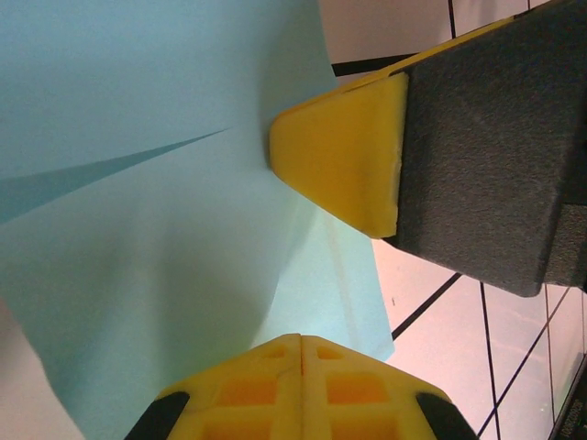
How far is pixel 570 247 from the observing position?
0.08 m

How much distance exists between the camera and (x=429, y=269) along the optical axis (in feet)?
0.52

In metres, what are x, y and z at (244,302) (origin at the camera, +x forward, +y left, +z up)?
(0.097, 0.013, -0.022)

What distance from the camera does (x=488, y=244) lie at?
7.4 centimetres

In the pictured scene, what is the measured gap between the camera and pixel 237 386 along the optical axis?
7.2 cm

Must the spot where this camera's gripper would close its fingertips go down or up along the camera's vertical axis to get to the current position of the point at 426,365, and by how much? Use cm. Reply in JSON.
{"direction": "down", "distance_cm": 2.9}

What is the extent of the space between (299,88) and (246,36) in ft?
0.07

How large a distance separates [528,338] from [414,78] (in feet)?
0.83

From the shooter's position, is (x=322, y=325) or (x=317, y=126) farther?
(x=322, y=325)

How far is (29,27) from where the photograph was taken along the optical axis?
0.06m

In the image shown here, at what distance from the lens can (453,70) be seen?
64 millimetres

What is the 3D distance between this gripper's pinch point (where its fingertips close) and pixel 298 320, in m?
0.02

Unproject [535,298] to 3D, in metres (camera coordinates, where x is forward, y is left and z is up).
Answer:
(0.252, -0.171, -0.053)

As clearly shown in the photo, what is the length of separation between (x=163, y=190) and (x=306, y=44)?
6.1 centimetres

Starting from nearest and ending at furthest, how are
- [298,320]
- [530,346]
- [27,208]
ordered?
[27,208] → [298,320] → [530,346]

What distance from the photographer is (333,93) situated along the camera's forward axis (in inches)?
3.37

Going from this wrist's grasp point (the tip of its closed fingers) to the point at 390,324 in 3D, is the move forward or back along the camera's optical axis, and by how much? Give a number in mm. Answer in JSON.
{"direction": "forward", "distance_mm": 47}

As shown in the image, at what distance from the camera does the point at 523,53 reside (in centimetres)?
6.1

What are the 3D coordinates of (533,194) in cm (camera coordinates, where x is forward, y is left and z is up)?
(6.9, -4.6, 0.5)

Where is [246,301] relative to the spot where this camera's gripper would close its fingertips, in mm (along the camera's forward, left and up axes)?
(4, 14, 13)

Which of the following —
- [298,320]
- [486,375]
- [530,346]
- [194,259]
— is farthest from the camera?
[530,346]

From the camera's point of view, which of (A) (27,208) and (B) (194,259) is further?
(B) (194,259)

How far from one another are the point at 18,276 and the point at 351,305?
3.71 inches

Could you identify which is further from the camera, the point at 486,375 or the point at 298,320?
the point at 486,375

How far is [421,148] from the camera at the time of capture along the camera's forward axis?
6.9 cm

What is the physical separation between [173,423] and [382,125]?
6.3cm

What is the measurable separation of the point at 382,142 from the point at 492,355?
0.19 meters
